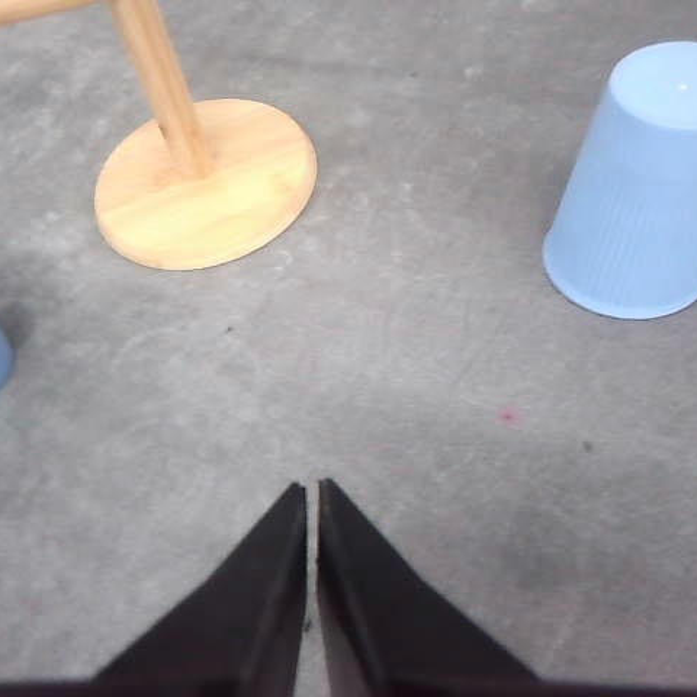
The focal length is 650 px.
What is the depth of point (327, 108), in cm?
46.7
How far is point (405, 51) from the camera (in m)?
0.488
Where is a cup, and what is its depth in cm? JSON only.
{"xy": [632, 246], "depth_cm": 30.2}
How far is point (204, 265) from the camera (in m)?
0.399
